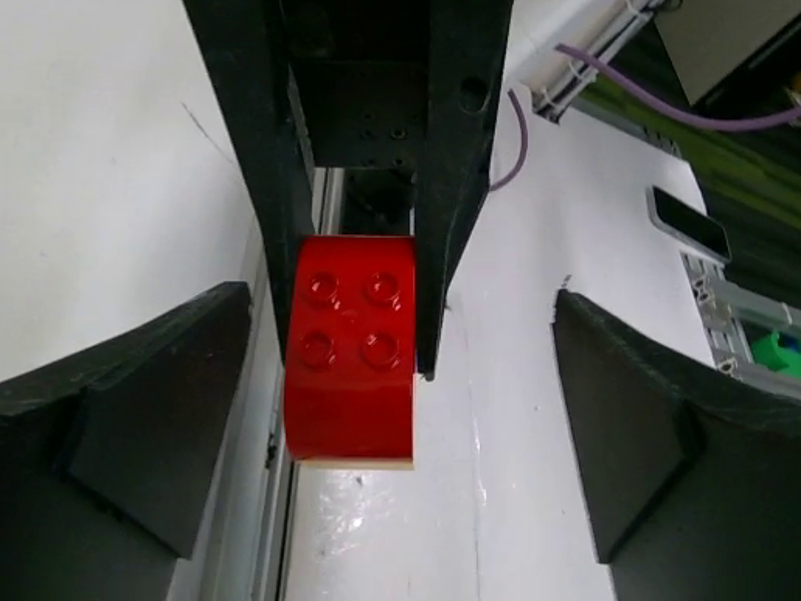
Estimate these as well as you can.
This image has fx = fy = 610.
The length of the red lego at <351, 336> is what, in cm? 5.8 centimeters
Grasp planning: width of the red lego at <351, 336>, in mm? 31 millimeters
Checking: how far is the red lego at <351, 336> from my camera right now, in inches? 6.0 inches
